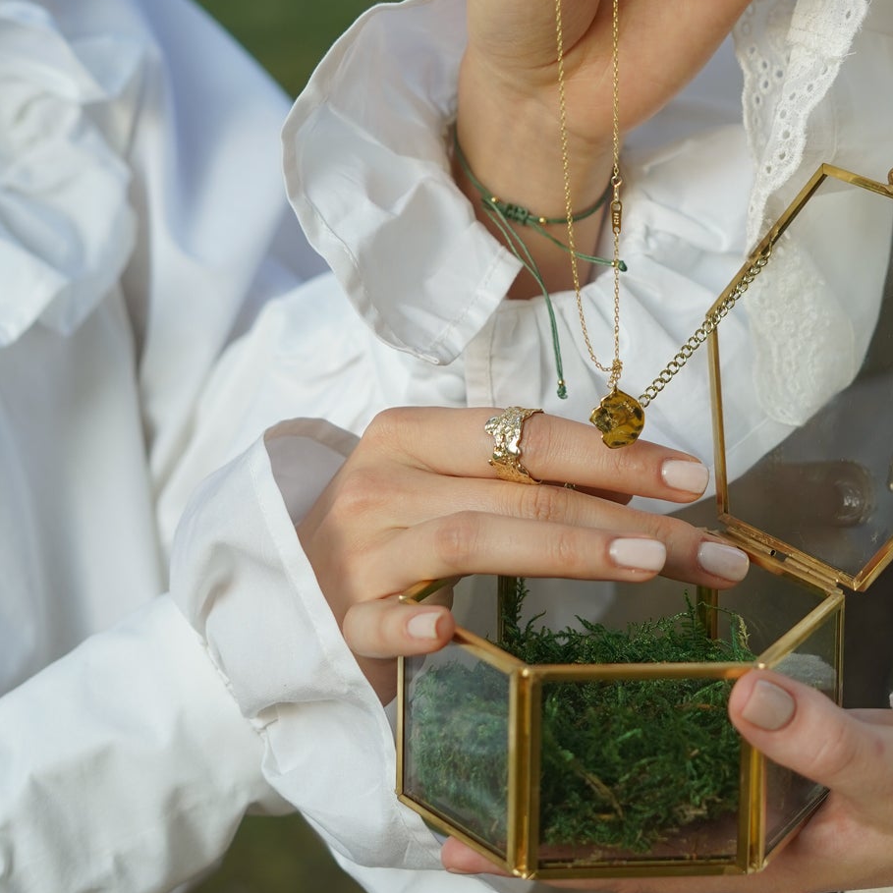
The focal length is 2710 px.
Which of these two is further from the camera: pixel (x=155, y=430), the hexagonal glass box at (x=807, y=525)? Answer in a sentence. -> Of pixel (x=155, y=430) and the hexagonal glass box at (x=807, y=525), the one farther from the camera is pixel (x=155, y=430).
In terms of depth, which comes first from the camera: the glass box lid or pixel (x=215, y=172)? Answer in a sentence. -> In the depth comparison of the glass box lid and pixel (x=215, y=172), the closer one is the glass box lid.
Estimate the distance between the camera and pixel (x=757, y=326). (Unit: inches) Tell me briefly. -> The range from the camera to pixel (x=757, y=326) is 36.9 inches.
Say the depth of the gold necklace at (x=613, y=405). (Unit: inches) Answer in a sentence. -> The distance between the lens and the gold necklace at (x=613, y=405) is 34.0 inches.
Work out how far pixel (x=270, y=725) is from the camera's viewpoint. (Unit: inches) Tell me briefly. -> Along the camera's viewing axis, pixel (x=270, y=725) is 35.3 inches out.
